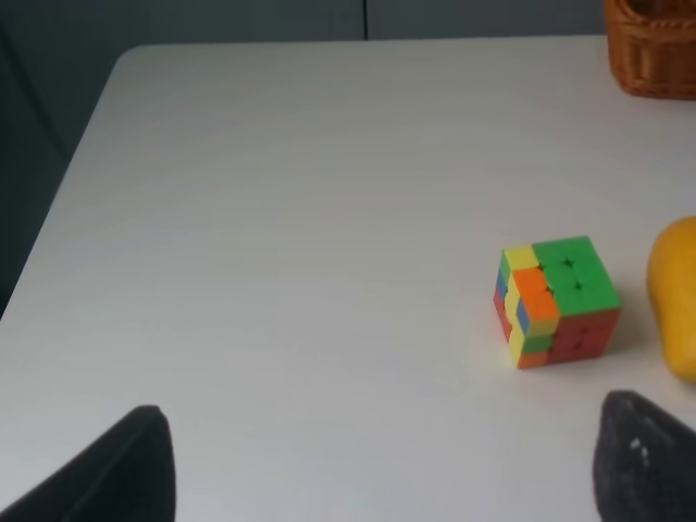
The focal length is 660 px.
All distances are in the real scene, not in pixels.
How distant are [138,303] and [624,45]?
433 millimetres

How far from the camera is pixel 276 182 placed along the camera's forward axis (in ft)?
1.704

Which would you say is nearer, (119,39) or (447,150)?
(447,150)

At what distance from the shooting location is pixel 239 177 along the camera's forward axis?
522 millimetres

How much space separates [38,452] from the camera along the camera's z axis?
1.267 feet

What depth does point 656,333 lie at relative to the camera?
1.437 feet

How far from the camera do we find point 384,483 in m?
0.376

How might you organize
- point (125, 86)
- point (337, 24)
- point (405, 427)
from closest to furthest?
point (405, 427) → point (125, 86) → point (337, 24)

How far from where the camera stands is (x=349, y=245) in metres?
0.482

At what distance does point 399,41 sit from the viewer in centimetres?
62.8

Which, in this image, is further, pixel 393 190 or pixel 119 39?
pixel 119 39

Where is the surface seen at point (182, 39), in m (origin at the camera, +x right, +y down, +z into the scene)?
(-0.188, -0.247, 0.728)

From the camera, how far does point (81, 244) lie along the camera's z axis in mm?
481

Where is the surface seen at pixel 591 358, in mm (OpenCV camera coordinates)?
(152, 60, 425)

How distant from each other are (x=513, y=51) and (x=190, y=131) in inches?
12.03

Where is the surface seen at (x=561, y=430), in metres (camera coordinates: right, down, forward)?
(0.124, 0.099, 0.397)

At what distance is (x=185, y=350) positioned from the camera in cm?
42.7

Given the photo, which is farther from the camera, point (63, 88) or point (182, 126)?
point (63, 88)

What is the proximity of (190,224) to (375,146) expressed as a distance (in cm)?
16.4

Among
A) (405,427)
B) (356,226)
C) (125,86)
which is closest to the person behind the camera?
(405,427)

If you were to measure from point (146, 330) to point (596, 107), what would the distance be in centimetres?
41.2

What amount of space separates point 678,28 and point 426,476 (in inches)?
15.27

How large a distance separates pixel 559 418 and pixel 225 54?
43.5 centimetres
